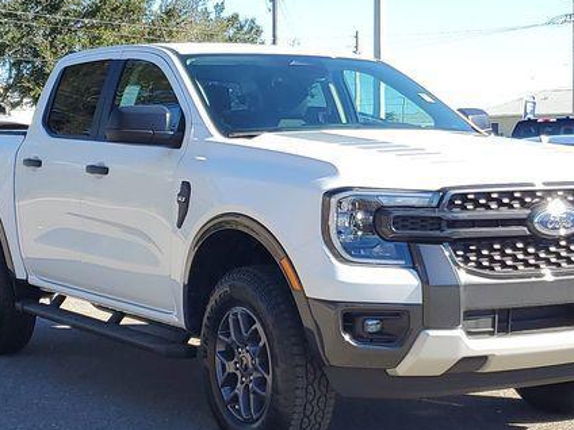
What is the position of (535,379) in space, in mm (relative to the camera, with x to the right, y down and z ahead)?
(1088, 720, 5012)

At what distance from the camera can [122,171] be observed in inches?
247

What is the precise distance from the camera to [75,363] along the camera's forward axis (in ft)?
25.6

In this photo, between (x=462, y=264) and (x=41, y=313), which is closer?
(x=462, y=264)

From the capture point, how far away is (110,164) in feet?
21.0

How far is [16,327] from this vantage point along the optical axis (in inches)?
308

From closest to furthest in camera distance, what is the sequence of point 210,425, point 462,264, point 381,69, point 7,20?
1. point 462,264
2. point 210,425
3. point 381,69
4. point 7,20

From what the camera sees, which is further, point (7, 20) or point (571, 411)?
point (7, 20)

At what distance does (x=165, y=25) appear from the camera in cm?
5658

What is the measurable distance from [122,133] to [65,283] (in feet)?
5.08

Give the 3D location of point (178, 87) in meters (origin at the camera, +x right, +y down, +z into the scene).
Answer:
(-0.58, -0.69, 6.17)

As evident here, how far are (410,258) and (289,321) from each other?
0.64 m

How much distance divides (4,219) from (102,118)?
131 cm

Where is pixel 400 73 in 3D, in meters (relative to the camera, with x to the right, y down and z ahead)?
(0.71, -0.88, 7.18)

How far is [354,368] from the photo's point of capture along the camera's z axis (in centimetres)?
480

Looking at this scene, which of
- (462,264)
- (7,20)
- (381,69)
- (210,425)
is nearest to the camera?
(462,264)

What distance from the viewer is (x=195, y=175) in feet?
18.6

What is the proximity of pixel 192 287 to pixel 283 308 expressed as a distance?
0.87m

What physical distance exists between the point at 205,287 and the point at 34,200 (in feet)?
6.14

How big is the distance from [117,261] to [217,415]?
1.28m

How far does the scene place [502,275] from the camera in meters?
4.82

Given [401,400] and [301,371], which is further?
[401,400]

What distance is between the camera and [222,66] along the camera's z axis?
250 inches
